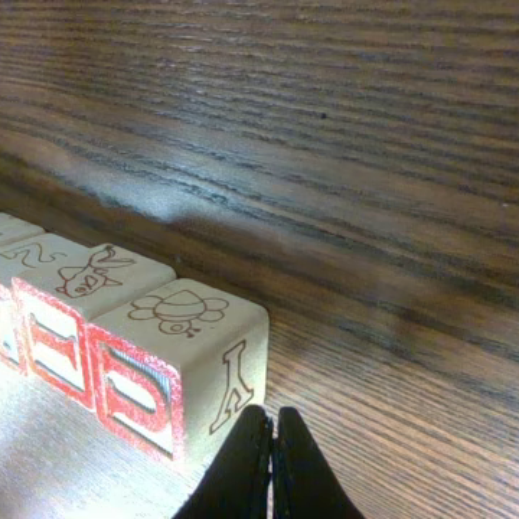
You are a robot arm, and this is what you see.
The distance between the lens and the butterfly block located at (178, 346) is 3.9 inches.
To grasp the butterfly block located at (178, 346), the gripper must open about 1.6 inches.
